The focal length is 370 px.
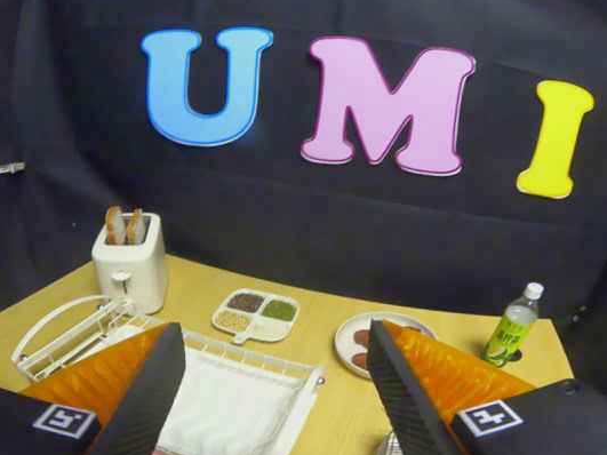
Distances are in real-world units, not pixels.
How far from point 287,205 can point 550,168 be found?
2.085ft

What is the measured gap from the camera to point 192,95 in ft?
2.605

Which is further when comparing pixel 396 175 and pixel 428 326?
pixel 396 175

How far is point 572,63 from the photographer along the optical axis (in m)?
0.605

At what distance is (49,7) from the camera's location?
73.2cm

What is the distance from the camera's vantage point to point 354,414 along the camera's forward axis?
0.506 meters

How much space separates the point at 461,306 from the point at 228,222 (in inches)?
25.85

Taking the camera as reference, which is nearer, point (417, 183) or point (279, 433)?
point (279, 433)

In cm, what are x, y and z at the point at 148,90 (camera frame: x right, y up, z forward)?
(-38.4, 37.9, 80.8)

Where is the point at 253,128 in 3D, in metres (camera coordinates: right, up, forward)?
(-0.112, 0.253, 0.807)

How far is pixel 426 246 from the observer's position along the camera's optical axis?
0.858m

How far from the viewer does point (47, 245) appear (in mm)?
1024

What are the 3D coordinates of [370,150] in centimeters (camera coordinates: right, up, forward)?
(14.7, 18.7, 78.0)

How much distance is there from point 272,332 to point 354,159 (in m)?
0.445

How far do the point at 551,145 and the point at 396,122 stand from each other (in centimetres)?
37.9

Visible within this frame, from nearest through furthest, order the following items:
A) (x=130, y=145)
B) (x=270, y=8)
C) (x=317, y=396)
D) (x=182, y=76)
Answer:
(x=317, y=396) < (x=270, y=8) < (x=182, y=76) < (x=130, y=145)

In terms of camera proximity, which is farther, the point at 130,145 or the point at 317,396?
the point at 130,145

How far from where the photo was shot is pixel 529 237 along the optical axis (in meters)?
0.805

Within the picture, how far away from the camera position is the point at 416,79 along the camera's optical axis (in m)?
0.693

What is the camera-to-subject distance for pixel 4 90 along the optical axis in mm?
775

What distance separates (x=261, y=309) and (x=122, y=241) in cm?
32.0

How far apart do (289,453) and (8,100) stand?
122.2 centimetres

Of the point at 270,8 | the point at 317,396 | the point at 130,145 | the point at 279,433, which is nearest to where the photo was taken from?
the point at 279,433
